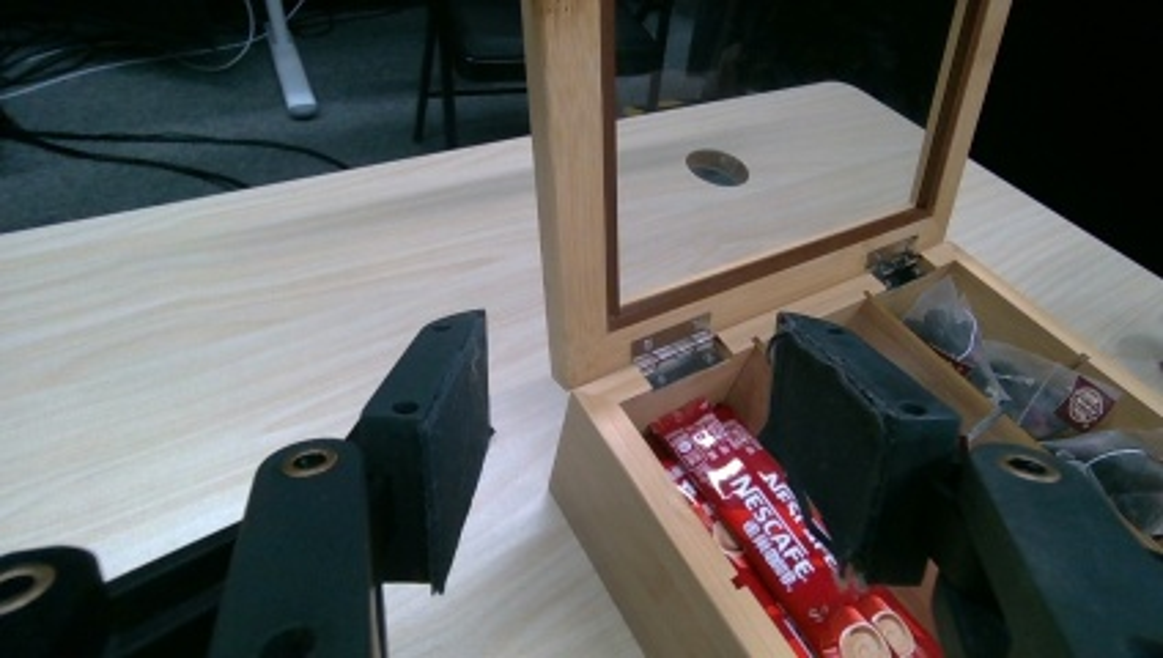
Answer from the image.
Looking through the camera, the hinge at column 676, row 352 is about 0.227 m away.
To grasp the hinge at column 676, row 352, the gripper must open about 0.019 m.
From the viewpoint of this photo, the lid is 0.241 m away.
